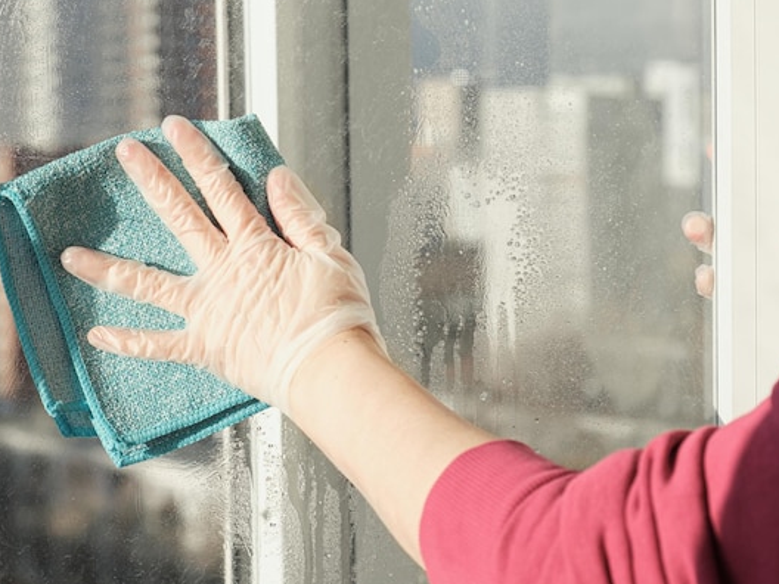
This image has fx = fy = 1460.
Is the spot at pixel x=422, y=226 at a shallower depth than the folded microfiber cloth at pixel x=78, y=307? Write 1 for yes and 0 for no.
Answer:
0
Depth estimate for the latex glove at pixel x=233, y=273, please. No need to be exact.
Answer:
79 cm
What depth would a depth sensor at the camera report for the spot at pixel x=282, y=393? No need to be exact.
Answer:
76 cm
